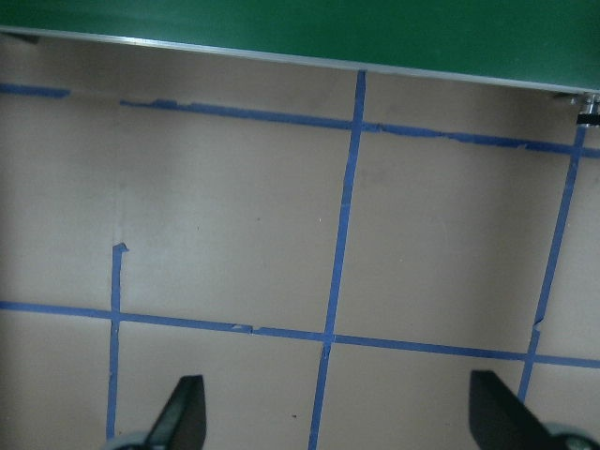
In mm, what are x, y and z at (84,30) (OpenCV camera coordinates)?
(-193, -171, 380)

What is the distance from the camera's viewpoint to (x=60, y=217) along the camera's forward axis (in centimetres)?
48.3

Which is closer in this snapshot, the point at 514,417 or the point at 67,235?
the point at 514,417

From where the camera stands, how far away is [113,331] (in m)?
0.507

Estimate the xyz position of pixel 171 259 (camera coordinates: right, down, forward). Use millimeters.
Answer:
(-151, 40, 492)

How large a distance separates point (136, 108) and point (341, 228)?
25.6 centimetres

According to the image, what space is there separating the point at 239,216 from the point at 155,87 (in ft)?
0.532

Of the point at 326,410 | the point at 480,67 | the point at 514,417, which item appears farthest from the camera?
the point at 326,410

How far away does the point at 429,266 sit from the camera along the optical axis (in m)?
0.493

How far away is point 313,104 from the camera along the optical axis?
0.461m

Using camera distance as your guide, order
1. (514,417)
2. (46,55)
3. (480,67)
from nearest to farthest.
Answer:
(514,417), (480,67), (46,55)

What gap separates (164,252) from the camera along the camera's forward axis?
1.608 ft

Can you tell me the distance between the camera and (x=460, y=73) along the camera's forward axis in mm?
383

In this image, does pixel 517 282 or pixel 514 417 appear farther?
pixel 517 282

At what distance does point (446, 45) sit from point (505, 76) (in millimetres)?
59

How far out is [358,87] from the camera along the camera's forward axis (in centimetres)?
45.8

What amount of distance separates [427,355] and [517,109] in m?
0.294

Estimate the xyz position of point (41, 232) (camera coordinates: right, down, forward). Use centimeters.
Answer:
(-29.5, 1.0, 48.6)

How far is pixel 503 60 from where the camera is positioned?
1.259 ft

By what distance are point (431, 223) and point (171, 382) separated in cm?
35.8

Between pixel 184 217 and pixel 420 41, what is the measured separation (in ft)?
0.980

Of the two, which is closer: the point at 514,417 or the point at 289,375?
the point at 514,417

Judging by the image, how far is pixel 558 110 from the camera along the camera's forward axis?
1.517 ft
